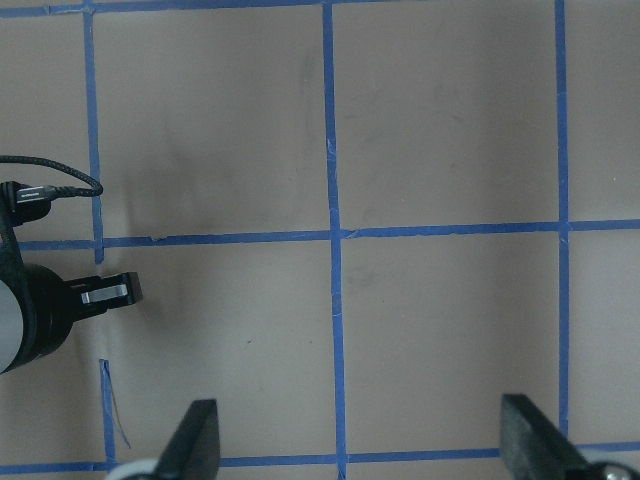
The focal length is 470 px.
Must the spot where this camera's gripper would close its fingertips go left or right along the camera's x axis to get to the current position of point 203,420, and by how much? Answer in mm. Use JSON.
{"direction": "left", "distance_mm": 45}

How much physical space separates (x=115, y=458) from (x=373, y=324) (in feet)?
1.020

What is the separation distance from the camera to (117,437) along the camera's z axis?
0.494 meters

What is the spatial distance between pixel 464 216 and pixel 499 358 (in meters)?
0.155

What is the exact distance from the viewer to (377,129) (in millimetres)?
477

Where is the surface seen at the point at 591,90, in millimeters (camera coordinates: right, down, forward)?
(276, -154, 475)

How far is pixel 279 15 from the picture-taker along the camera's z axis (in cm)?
47.0

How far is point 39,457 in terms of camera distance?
49.6 cm

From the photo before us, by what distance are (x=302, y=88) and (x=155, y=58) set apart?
15.2 cm

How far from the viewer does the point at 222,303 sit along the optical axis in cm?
48.7

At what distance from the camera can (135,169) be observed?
1.568ft

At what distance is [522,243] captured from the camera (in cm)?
48.4

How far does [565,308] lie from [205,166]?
0.404m

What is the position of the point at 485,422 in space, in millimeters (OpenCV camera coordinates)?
(174, 195, 495)

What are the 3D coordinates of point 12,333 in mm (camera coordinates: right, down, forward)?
(-215, 65, 321)

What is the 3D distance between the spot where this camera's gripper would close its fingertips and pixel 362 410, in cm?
35.7

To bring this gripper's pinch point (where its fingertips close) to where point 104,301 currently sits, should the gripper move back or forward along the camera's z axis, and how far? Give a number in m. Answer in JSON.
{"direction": "forward", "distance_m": 0.238}

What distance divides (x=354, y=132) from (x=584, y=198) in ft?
0.815

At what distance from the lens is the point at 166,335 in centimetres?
48.9

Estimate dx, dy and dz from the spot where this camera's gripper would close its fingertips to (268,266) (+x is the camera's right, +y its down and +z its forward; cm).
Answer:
(-6.8, -3.0, 32.5)

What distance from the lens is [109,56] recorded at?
471 mm

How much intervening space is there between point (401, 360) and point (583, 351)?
0.193 m
